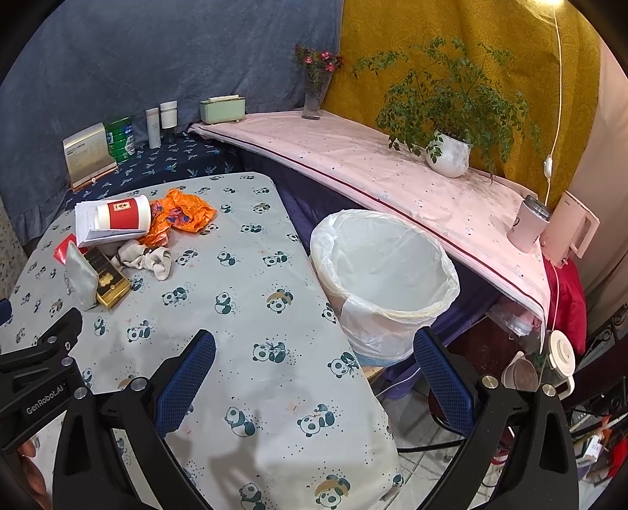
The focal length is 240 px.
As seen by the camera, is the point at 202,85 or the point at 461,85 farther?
the point at 202,85

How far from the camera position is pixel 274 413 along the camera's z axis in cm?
19.4

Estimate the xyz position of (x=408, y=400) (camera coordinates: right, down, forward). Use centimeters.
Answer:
(40.7, 62.1, 85.7)

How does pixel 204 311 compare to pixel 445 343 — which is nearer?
pixel 204 311

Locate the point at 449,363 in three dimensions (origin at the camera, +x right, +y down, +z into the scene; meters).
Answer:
(0.051, 0.040, 0.075)

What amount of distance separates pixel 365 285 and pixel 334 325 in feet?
0.95

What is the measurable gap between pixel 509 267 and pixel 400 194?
277 mm

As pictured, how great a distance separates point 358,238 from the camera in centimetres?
49.2

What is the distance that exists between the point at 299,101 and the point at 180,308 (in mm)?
1374

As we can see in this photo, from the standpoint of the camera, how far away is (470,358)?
1.769 feet

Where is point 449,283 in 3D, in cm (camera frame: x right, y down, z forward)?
(21.4, 4.3, 34.4)

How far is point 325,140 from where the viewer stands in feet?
2.61

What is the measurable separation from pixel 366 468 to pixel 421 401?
3.045 feet

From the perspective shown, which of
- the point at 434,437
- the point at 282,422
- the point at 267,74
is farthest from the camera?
the point at 267,74

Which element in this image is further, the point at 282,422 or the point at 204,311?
the point at 204,311

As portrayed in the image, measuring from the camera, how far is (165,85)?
2.392ft

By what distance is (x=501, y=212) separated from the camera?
57.6cm

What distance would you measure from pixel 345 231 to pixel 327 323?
0.760ft

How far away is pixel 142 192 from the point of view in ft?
1.60

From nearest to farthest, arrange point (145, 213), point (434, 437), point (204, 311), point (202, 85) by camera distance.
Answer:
point (204, 311) < point (145, 213) < point (434, 437) < point (202, 85)

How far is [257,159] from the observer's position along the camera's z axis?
2.905 feet

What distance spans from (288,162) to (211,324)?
18.82 inches

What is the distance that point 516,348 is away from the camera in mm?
557
